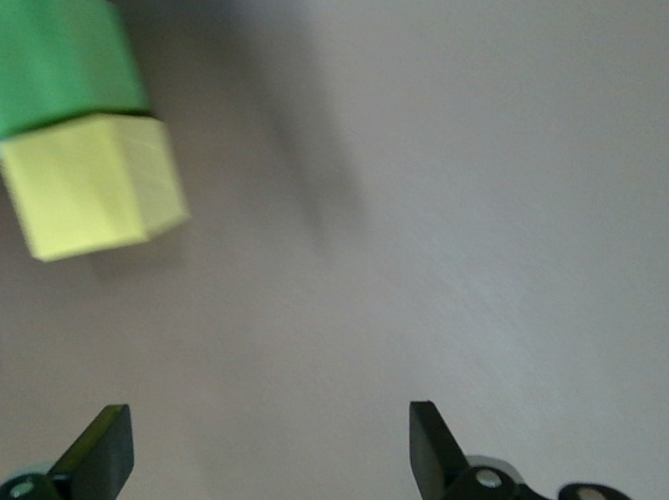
Which side of the image, right or left, is farther from the yellow block at <93, 181>? Answer: Right.
If a printed copy of the photo were rotated by 180 degrees once, where would the green block at <38, 52> be, left or right? Answer: Right.
